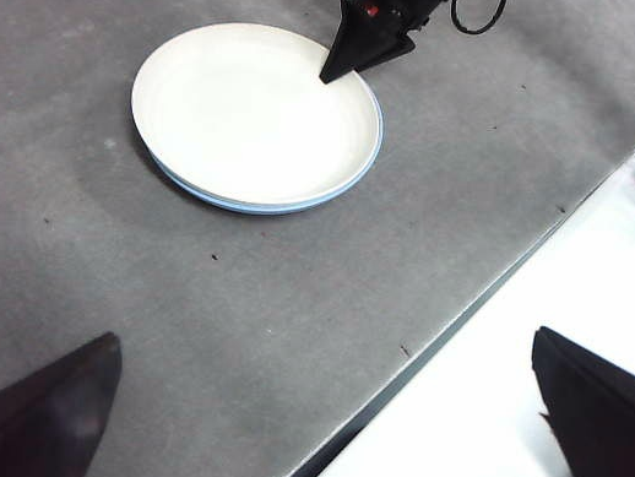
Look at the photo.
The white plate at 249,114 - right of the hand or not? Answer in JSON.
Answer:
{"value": false}
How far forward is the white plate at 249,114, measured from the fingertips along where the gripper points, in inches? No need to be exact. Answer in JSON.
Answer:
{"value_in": 15}
